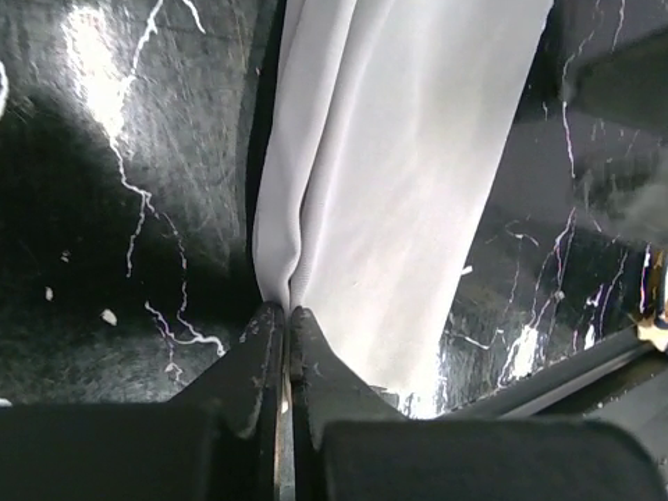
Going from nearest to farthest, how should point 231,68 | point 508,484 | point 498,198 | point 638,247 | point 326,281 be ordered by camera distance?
point 508,484 → point 231,68 → point 326,281 → point 498,198 → point 638,247

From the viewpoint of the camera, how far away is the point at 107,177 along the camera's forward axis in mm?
114

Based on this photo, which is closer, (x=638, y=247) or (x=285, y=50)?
(x=285, y=50)

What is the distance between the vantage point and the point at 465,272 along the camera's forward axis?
0.194 m

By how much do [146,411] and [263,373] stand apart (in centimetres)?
6.0

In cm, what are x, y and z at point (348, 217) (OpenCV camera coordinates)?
(0.4, -0.9, 15.1)

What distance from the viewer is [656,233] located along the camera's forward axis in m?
0.120

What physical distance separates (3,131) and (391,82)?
9.3 cm

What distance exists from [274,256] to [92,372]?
0.053 meters

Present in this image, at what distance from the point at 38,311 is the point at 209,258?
0.134 feet

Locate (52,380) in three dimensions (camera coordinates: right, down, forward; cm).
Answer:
(-6.6, 3.1, 12.3)

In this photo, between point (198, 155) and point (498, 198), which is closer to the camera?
point (198, 155)

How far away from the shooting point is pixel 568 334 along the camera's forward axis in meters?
0.252

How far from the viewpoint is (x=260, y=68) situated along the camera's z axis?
0.125m

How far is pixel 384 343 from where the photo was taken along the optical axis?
177 mm

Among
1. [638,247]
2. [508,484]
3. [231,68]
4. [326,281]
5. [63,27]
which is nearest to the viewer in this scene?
[508,484]

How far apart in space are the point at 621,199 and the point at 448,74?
6.1 cm

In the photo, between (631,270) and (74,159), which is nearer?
(74,159)

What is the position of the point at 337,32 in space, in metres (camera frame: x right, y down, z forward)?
(0.001, -0.050, 0.125)

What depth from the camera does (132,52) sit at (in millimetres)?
108

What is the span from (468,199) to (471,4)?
0.058 m

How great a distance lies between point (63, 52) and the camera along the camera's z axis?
10.1cm

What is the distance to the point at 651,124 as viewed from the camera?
0.183 metres
